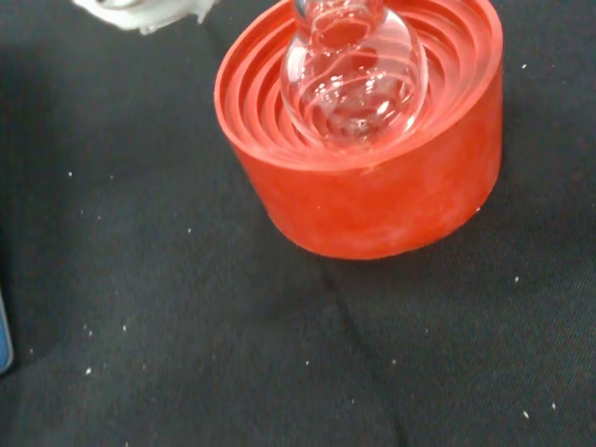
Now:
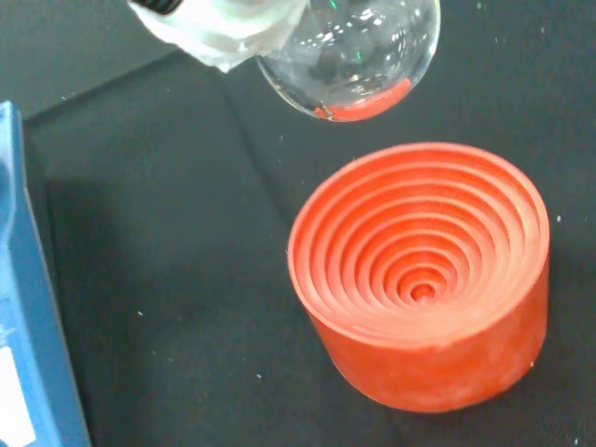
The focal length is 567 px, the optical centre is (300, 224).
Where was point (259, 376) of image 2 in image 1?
[189, 230]
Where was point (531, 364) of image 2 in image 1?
[476, 209]
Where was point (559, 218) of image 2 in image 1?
[523, 66]
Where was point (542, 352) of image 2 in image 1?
[490, 198]
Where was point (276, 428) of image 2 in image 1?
[203, 279]
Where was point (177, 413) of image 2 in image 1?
[101, 268]
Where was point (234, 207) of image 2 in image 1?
[177, 67]
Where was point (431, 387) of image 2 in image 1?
[363, 225]
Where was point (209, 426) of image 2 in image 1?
[133, 279]
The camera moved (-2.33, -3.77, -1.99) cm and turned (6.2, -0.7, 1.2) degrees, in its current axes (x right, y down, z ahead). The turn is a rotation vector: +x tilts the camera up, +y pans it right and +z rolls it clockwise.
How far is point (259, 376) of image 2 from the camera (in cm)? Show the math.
In image 1: (189, 230)
Lens distortion: small
With the camera's turn undone = (189, 230) rotated by (-6.2, 0.7, -1.2) degrees = (196, 294)
Parallax in y = 294 - 376 = -82 px
Pixels from centre = 294 - 224 = 70 px
Depth = (focal length * move down - pixels from centre * move ahead) / parallax = (567 * (-3.77) - 70 * (-1.99)) / (-82) = (-2137.59 - (-139.3)) / (-82) = -1998.29 / (-82) = 24.4 cm
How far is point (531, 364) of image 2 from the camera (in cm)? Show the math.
In image 1: (476, 209)
Lens distortion: small
With the camera's turn undone = (476, 209) rotated by (-6.2, 0.7, -1.2) degrees = (484, 267)
Parallax in y = 267 - 364 = -97 px
Pixels from centre = 267 - 224 = 43 px
Depth = (focal length * move down - pixels from centre * move ahead) / parallax = (567 * (-3.77) - 43 * (-1.99)) / (-97) = (-2137.59 - (-85.57)) / (-97) = -2052.02 / (-97) = 21.2 cm
